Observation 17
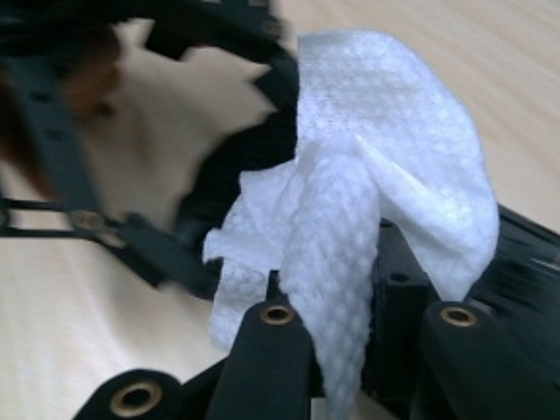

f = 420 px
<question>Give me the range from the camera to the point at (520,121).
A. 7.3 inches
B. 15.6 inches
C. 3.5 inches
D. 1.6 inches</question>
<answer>A</answer>
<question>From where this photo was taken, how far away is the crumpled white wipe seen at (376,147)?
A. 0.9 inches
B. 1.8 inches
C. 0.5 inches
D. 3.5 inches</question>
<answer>D</answer>
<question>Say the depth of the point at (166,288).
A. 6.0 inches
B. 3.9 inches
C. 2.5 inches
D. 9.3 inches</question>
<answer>A</answer>
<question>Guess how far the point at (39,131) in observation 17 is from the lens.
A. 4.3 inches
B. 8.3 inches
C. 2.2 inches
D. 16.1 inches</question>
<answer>A</answer>
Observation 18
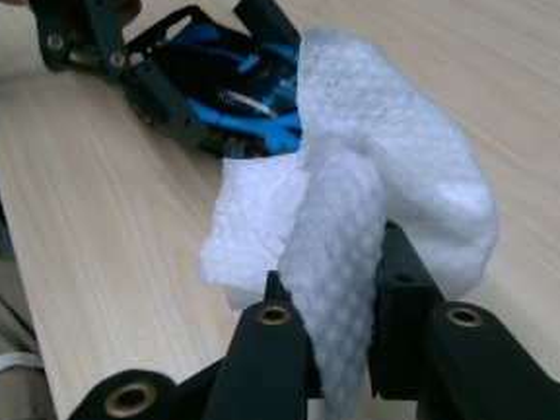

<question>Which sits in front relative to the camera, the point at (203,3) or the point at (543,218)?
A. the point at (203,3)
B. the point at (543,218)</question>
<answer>B</answer>
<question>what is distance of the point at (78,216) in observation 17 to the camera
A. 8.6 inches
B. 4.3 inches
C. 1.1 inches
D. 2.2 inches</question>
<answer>B</answer>
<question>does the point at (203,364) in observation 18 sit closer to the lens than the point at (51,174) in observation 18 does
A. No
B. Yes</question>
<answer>B</answer>
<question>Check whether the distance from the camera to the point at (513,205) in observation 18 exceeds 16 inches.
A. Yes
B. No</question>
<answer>B</answer>
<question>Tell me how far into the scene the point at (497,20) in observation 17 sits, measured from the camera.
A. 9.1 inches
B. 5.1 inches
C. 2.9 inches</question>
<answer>A</answer>
